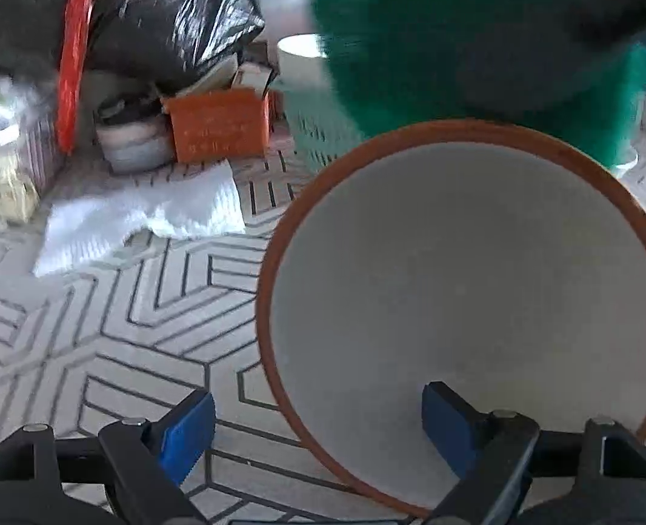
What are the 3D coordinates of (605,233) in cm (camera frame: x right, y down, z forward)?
(6.2, -0.7, 8.6)

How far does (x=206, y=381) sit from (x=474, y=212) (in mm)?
127

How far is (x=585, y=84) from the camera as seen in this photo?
2.92 inches

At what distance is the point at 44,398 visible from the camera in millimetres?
164

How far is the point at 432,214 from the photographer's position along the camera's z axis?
0.105m

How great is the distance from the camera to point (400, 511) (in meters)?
0.124

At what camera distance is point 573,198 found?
87mm

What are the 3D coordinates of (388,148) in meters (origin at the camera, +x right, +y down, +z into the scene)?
(0.015, -0.026, 0.101)

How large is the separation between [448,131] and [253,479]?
12.2 cm

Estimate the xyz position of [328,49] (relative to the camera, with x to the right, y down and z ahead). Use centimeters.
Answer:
(0.1, -5.4, 10.5)

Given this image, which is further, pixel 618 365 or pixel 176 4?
pixel 176 4

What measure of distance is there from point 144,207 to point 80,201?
6.9 cm

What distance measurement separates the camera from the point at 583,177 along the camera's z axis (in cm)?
8.4

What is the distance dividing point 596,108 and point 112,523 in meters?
0.118

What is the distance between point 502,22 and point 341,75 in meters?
0.043

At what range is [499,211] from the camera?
0.322 ft

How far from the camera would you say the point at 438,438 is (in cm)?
11.1

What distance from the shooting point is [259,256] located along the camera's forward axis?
25.4cm

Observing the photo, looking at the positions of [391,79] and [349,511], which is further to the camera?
[349,511]

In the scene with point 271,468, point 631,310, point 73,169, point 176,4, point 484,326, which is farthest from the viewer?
point 73,169

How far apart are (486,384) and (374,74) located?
0.084 metres

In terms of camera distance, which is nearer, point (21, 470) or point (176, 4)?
point (21, 470)

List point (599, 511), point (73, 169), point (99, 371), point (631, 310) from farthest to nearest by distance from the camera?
1. point (73, 169)
2. point (99, 371)
3. point (631, 310)
4. point (599, 511)
